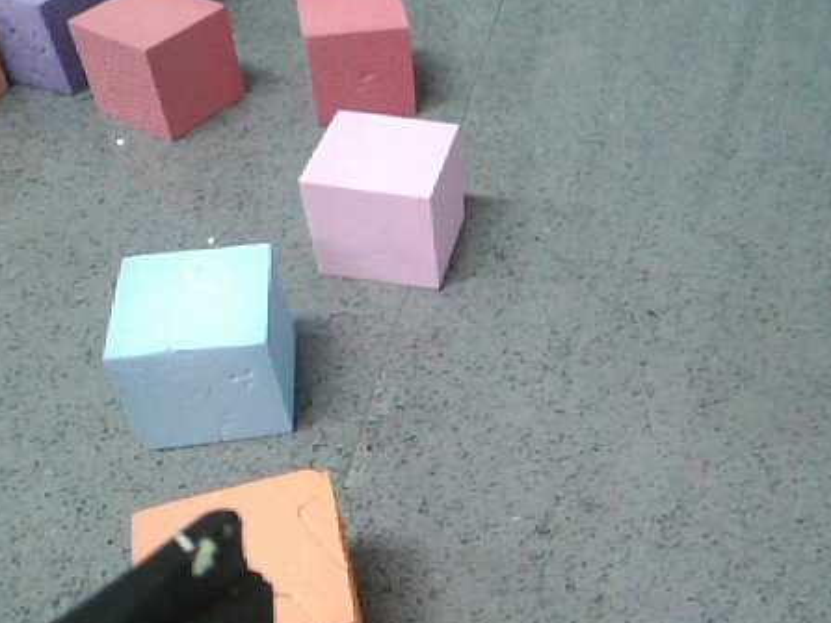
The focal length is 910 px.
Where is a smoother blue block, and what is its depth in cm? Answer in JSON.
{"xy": [203, 344], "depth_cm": 35.4}
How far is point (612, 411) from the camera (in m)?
0.410
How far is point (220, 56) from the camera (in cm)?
54.1
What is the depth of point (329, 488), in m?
0.310
